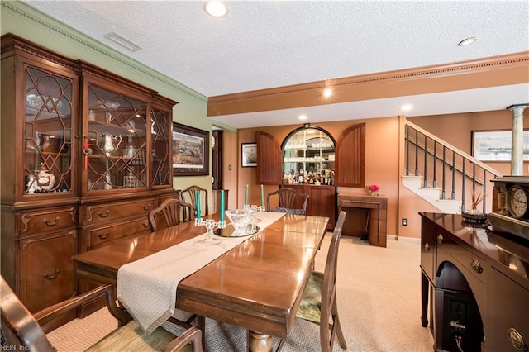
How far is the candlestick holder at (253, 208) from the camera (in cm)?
201.2
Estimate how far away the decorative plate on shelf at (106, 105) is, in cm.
214.8
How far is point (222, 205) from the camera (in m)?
1.522
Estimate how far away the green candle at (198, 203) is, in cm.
142.7
